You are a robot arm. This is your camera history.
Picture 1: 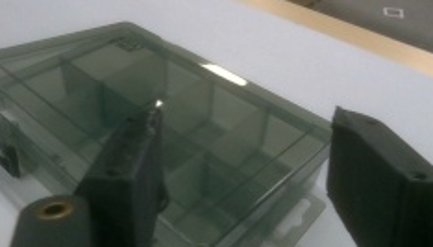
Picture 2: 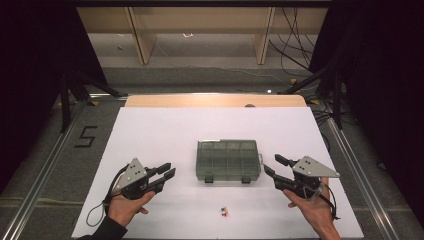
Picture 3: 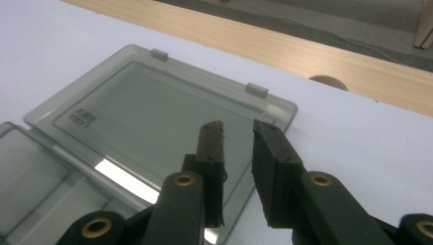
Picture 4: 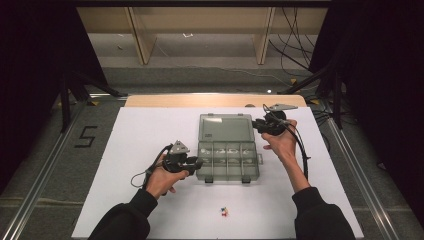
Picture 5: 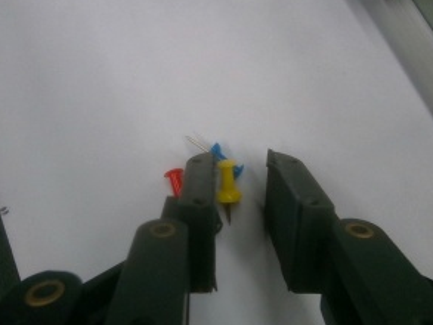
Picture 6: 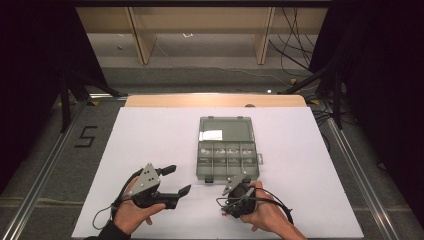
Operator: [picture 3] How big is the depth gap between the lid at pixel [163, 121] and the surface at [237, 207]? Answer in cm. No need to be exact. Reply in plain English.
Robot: 5cm, approximately.
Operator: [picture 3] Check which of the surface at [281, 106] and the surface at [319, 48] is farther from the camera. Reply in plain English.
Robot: the surface at [319, 48]
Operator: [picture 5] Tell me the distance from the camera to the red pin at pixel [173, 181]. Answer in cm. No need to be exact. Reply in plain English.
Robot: 11cm, roughly.
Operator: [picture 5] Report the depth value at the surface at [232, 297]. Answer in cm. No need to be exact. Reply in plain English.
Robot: Its depth is about 11cm.
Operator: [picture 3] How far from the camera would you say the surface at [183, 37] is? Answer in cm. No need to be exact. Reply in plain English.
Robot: I'd estimate 36cm.
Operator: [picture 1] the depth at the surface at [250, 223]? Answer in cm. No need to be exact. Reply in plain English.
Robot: It's 19cm away.
